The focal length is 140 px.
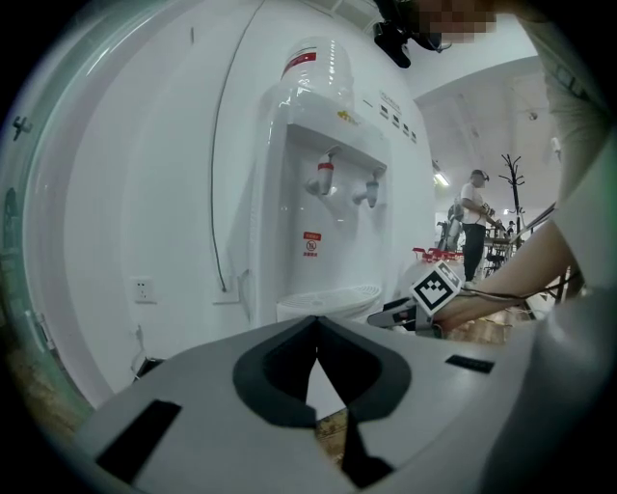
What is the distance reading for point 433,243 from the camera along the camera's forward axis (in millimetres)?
1077

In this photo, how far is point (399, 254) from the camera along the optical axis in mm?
803

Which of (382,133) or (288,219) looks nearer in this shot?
(288,219)

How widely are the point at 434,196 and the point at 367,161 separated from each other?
1.32 meters

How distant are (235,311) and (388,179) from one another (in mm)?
589

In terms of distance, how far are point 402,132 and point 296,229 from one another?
1213 millimetres

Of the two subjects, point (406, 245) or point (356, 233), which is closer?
point (356, 233)

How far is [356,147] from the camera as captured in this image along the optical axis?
0.25 metres

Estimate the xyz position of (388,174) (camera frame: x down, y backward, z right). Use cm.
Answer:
(-17.3, -30.1, 18.6)

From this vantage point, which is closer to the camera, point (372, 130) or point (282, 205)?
point (282, 205)

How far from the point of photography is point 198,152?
33.5cm

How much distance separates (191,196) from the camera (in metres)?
0.35

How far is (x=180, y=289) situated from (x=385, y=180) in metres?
0.65

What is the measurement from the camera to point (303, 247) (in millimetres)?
253

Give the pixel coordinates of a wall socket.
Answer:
[143, 288]

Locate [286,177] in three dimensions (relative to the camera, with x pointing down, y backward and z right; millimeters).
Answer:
(-113, -222, -37)

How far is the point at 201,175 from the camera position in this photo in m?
0.35

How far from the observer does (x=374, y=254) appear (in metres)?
0.33
